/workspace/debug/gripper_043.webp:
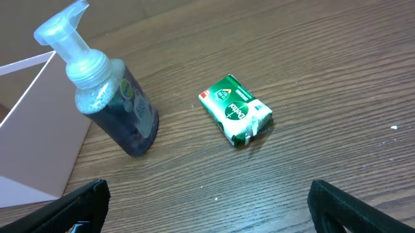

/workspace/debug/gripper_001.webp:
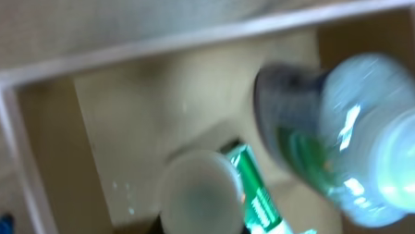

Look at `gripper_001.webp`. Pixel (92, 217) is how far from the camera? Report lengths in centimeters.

18.0 centimeters

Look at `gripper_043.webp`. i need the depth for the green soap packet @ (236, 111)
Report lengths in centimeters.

24.2 centimeters

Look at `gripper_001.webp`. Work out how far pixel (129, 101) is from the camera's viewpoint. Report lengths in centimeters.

21.6 centimeters

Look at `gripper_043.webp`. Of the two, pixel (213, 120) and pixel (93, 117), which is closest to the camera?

Pixel (93, 117)

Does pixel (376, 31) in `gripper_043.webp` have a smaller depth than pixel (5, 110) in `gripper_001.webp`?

No

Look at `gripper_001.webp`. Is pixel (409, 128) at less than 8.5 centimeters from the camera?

No

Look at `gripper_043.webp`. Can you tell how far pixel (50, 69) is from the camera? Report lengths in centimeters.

28.7 centimeters

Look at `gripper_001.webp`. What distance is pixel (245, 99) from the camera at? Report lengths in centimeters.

23.0 centimeters

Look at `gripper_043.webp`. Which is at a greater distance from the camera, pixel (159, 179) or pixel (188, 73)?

Pixel (188, 73)

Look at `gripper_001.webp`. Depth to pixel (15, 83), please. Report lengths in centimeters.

11.1 centimeters

